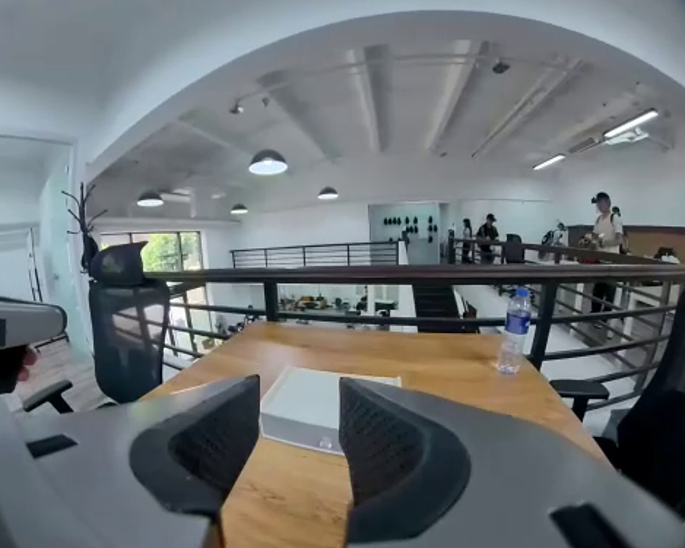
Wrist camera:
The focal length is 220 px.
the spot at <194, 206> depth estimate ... 4.753 m
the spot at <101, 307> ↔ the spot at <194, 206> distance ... 5.341 m
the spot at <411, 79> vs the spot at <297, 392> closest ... The spot at <297, 392>
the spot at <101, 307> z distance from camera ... 0.591 m
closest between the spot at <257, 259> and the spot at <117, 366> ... The spot at <117, 366>
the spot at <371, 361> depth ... 0.638 m
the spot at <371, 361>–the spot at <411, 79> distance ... 4.398 m
